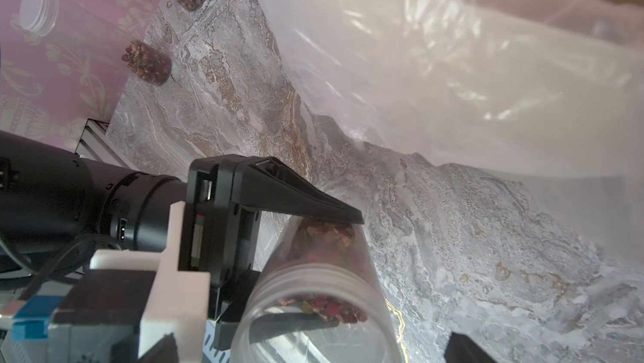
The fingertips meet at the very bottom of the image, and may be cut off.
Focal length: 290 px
The distance separating the plastic bag located at <466, 61> from the fingertips is 92 millimetres.
